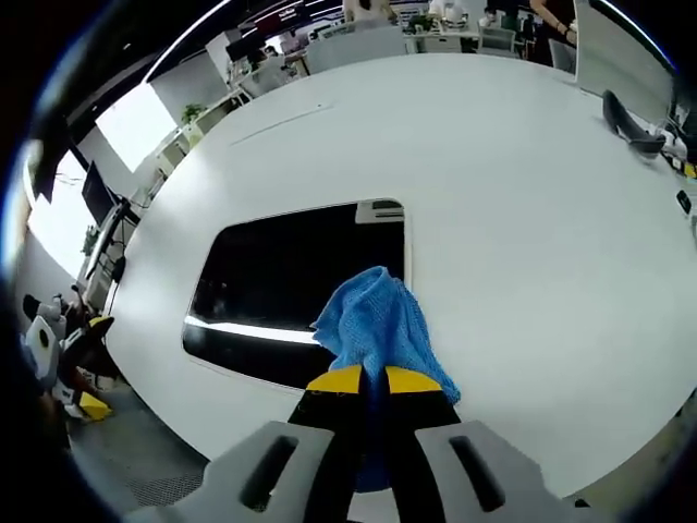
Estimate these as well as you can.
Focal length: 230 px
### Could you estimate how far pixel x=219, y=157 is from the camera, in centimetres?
Roughly 46.3 cm.

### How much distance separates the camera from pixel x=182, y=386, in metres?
0.165 m.

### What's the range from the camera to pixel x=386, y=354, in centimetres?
Roughly 10.7 cm.

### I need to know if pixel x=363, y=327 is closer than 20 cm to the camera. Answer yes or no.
Yes.

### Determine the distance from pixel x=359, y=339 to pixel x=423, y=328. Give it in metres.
That's roughly 0.036 m.

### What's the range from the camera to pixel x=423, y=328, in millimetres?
Estimated at 120 mm.

